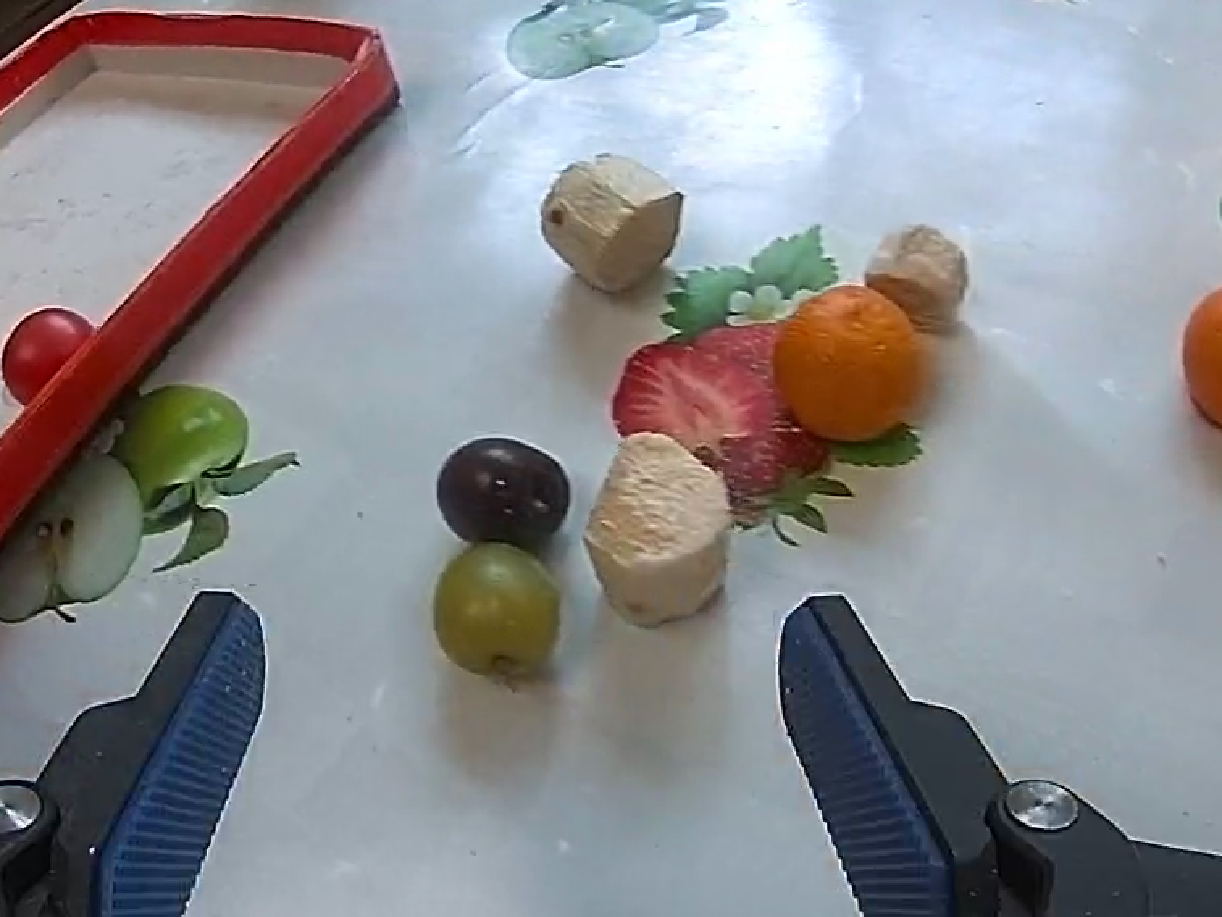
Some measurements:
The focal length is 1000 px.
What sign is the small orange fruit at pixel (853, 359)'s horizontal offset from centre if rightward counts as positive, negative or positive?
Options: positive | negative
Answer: positive
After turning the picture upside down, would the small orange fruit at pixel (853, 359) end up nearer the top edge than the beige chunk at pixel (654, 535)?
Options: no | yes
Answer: no
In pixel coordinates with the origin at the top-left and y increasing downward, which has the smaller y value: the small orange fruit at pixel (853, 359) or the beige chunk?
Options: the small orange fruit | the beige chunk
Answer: the small orange fruit
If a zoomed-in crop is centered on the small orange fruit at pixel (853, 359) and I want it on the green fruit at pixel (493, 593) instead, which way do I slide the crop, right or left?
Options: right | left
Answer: left
